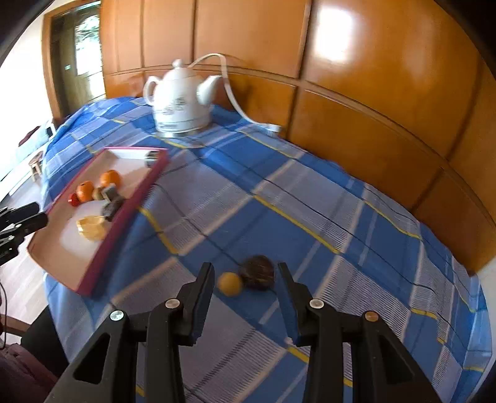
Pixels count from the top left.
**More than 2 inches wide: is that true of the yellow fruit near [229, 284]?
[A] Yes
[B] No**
B

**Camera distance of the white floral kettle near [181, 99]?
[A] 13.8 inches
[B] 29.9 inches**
A

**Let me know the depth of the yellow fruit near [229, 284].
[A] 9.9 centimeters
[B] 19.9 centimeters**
B

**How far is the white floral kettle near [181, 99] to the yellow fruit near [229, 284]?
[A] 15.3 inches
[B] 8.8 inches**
A

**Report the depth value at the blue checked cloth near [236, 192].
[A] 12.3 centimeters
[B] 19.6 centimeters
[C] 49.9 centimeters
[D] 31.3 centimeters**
D

